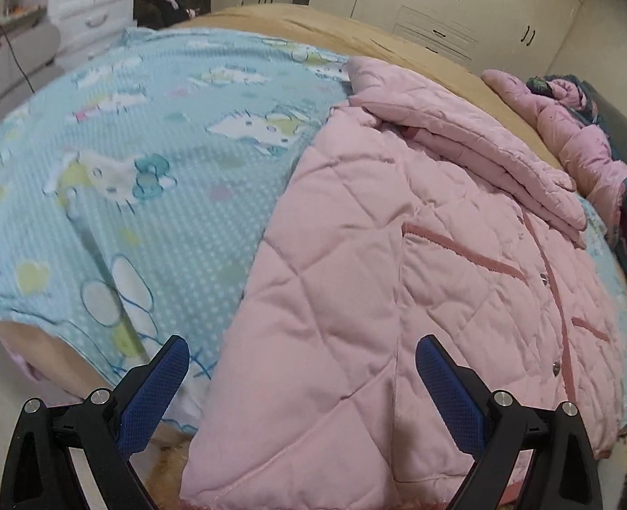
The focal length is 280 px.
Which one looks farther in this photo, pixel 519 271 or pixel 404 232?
pixel 519 271

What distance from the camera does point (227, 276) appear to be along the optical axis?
0.534 ft

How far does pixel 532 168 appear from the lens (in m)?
0.294

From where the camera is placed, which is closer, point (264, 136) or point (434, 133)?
point (264, 136)

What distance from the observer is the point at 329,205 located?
178 millimetres

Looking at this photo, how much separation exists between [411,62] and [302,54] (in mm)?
550

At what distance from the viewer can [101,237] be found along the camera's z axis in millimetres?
129

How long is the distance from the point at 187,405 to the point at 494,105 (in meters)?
1.366

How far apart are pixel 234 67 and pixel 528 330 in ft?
1.661

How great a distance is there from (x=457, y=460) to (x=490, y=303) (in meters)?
0.112

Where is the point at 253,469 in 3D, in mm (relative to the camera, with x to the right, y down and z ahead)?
(-23, 84, 84)

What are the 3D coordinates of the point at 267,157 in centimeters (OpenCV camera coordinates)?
(-4.1, -8.9, 24.1)

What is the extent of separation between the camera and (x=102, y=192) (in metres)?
0.161

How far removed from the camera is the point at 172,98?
0.907ft

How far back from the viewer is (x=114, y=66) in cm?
30.2

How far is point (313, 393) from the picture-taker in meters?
0.110

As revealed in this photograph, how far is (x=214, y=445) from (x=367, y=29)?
162.5 centimetres

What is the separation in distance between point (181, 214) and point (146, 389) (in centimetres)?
14.0

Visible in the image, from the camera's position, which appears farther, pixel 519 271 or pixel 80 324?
pixel 519 271

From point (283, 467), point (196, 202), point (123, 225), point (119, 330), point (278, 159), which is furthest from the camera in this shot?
point (278, 159)

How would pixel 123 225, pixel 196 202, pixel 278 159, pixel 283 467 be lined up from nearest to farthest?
pixel 283 467 → pixel 123 225 → pixel 196 202 → pixel 278 159

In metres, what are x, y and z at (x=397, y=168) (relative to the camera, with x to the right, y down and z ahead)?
(0.079, -0.081, 0.247)

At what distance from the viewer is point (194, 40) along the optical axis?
16.36 inches
